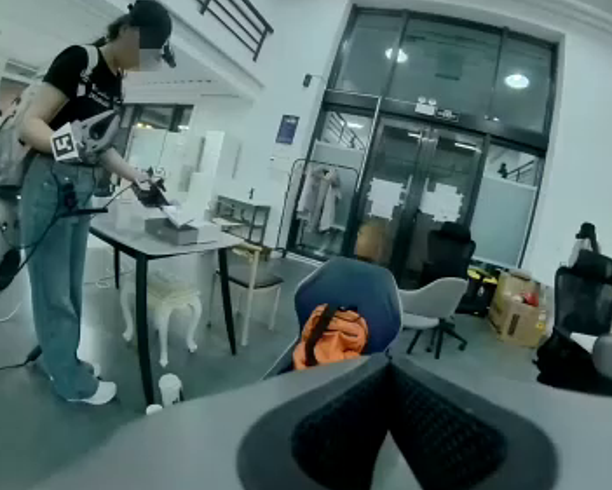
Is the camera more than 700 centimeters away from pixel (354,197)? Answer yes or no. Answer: No.
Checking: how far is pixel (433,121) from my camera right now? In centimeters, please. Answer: 324.5 centimeters.
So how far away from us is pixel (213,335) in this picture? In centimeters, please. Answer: 183.4 centimeters.
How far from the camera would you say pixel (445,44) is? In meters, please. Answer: 3.139 meters.
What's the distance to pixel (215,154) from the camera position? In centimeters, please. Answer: 399.4 centimeters.
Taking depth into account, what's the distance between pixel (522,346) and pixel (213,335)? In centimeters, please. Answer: 297.3 centimeters.
